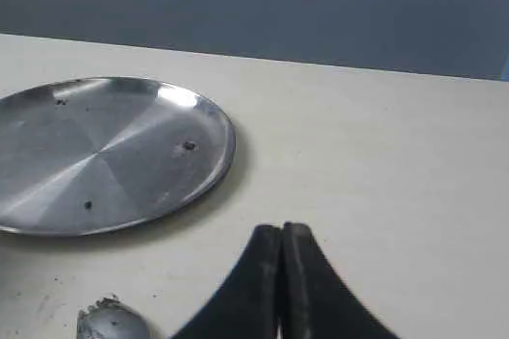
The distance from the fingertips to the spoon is 21.1 cm.
